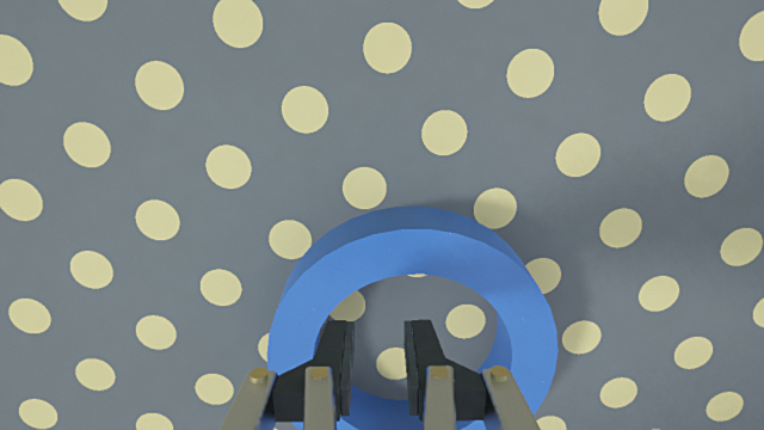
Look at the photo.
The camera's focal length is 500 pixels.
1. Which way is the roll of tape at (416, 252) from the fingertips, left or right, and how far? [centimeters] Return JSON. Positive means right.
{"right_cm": 1.3}
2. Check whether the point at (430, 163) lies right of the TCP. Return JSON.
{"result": true}
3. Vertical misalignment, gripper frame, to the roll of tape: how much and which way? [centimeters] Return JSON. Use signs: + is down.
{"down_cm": -1.6}
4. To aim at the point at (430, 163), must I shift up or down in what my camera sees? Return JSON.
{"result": "up"}
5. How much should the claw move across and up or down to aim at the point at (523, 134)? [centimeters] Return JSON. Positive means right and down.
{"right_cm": 5.4, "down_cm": -5.3}
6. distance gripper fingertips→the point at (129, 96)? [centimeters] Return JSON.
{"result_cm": 12.1}
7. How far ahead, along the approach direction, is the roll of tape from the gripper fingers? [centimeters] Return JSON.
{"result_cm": 2.5}
